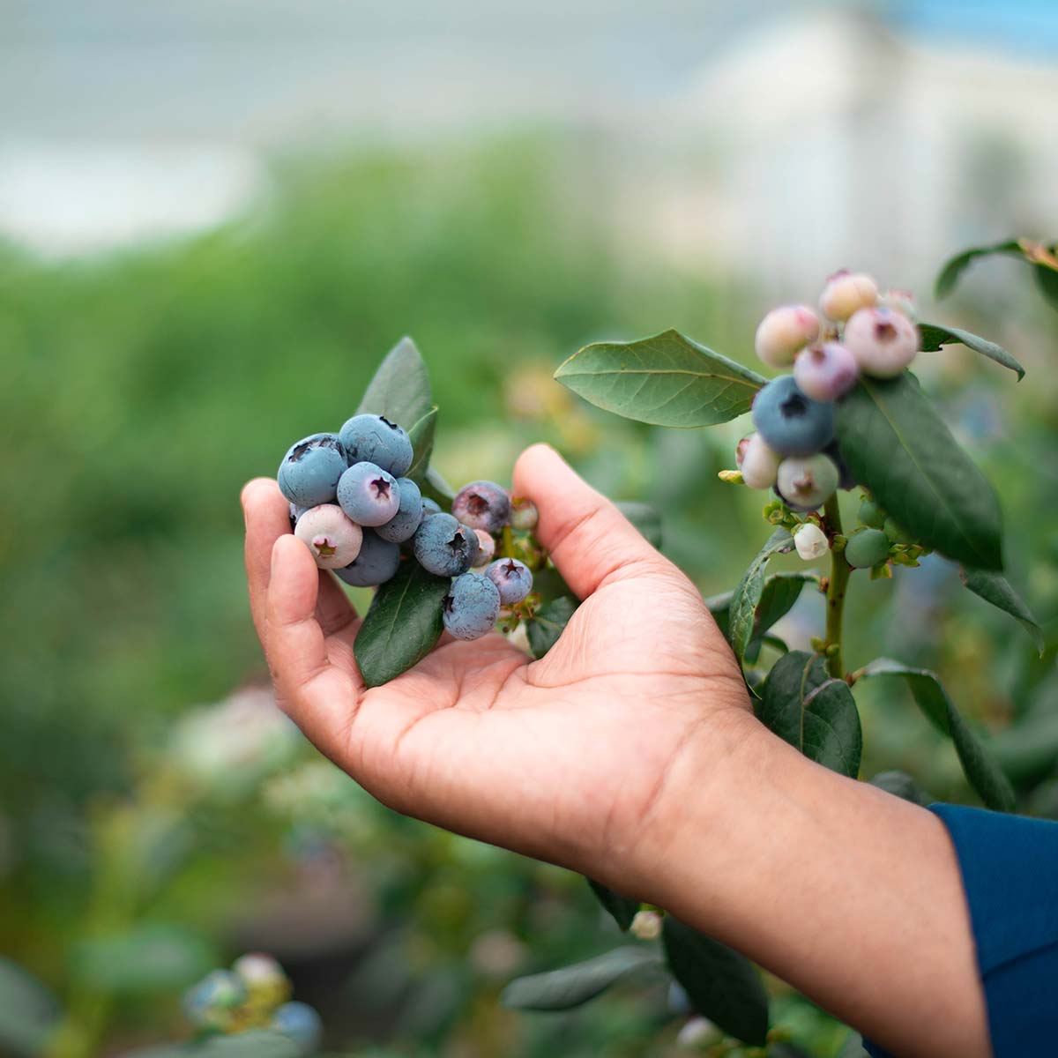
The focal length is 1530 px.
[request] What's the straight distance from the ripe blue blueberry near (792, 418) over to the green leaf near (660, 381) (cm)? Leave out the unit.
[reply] 4.0
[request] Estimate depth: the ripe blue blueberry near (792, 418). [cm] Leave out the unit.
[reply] 30.6
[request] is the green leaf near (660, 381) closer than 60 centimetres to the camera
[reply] Yes.
